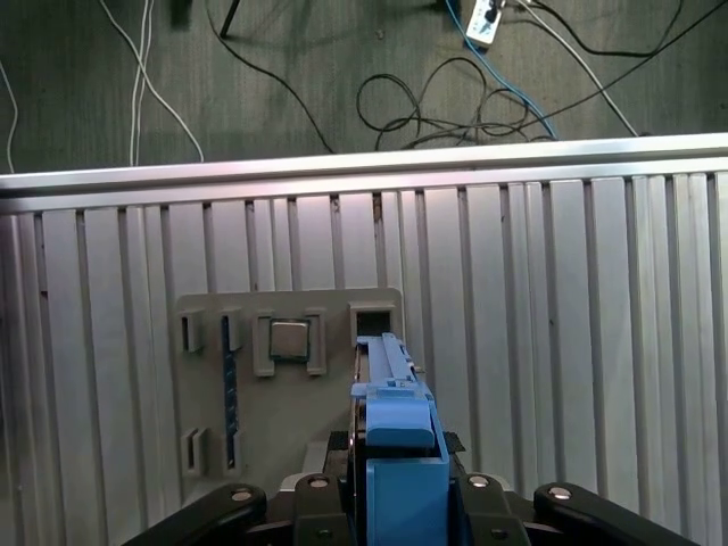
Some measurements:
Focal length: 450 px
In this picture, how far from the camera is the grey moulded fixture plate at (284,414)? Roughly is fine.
0.42 meters
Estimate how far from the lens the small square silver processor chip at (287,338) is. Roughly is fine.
0.40 meters
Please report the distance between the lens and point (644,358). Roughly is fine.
0.43 meters
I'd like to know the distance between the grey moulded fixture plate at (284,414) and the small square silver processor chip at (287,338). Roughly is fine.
0.07 meters
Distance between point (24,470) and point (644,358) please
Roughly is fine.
0.60 meters
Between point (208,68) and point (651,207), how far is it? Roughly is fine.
1.21 meters
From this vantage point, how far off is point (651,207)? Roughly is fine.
0.43 meters
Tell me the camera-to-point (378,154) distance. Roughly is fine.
0.42 meters
